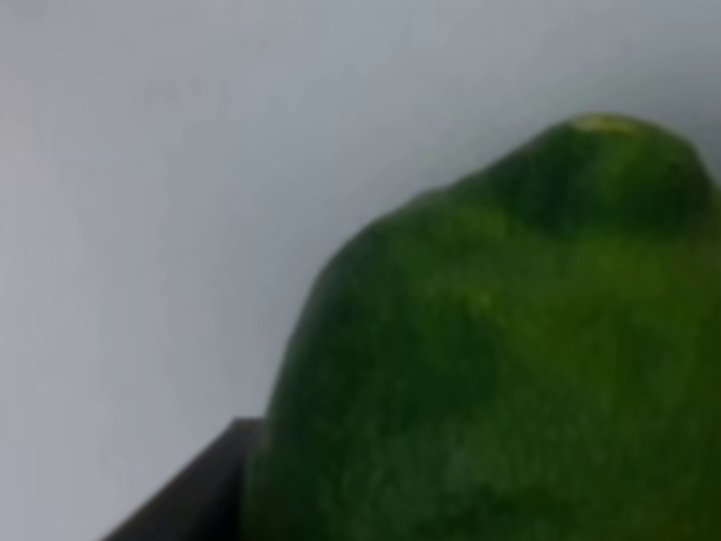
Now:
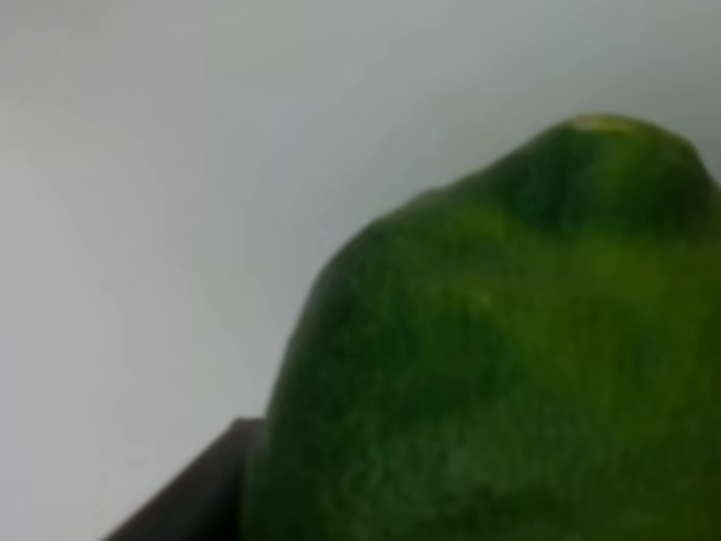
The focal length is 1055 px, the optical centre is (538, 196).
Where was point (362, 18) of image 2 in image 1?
out of view
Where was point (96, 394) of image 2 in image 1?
[46, 417]
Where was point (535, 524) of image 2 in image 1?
moved
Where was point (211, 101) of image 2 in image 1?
[170, 76]
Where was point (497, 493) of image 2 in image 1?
moved
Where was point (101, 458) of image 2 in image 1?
[55, 489]
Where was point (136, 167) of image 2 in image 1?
[84, 154]
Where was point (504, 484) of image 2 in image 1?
moved
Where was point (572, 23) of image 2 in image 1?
out of view
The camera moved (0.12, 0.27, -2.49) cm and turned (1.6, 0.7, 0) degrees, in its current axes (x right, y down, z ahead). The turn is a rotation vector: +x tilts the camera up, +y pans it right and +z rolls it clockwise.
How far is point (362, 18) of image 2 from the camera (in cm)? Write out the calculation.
Match in image 1: out of view, so can't triangulate
Depth by eye ≈ 15.1 cm
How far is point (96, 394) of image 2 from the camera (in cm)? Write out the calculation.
Match in image 1: (46, 417)
Lens distortion: small
Without the rotation = (46, 417) rotated by (-1.6, -0.7, 0) degrees = (27, 449)
Shift in x = 27 - 96 = -69 px
Pixels from centre = 27 - 538 = -511 px
Depth = (focal length × move right - pixels from centre × move ahead) / shift = (1055 × 0.12 - (-511) × (-2.49)) / (-69) = (126.6 - 1272.39) / (-69) = -1145.79 / (-69) = 16.6 cm
